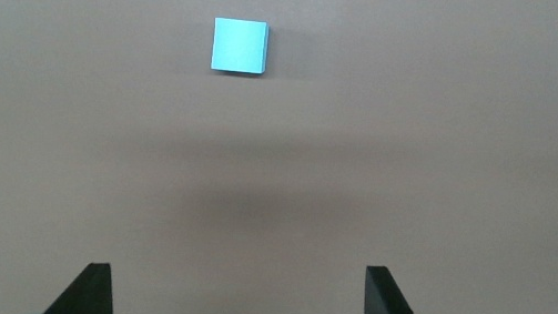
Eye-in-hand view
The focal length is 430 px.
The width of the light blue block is 0.067 metres.
